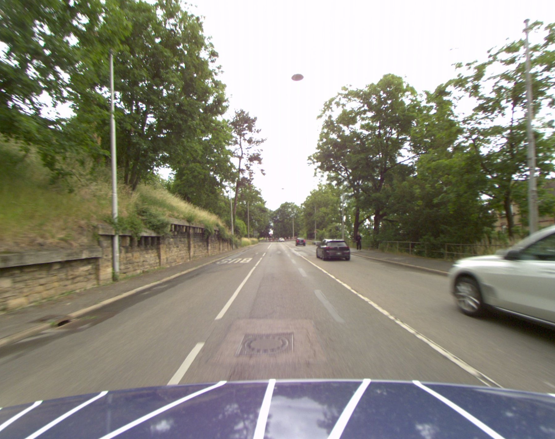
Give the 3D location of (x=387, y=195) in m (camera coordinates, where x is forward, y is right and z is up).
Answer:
(24.69, 9.49, 2.04)

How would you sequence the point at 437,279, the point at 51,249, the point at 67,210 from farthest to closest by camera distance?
the point at 437,279 → the point at 67,210 → the point at 51,249

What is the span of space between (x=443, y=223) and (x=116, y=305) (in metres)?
17.1

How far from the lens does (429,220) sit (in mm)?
17138

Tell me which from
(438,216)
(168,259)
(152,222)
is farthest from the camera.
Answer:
(438,216)

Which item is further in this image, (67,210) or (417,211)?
(417,211)

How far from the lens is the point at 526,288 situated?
4.00 m

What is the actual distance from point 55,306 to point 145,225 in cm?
622

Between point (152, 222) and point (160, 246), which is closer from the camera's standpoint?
point (152, 222)

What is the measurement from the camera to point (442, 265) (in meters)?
14.4

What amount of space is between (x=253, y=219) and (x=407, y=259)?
5637 cm

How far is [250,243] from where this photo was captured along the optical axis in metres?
58.4

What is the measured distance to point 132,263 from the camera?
11.4 m

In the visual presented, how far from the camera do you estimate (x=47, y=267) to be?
266 inches

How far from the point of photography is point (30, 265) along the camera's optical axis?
630 centimetres

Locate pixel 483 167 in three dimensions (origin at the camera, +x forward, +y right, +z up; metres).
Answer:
(12.96, 9.23, 2.30)

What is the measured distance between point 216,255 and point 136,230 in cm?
1463

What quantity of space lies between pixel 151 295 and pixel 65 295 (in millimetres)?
2232

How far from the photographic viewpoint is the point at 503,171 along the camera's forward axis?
11810 mm

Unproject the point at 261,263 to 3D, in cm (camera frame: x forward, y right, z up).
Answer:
(1834, -109, -294)

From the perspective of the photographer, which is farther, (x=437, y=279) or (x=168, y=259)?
(x=168, y=259)

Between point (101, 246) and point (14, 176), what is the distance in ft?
11.8

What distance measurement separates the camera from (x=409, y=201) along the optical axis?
63.9 ft
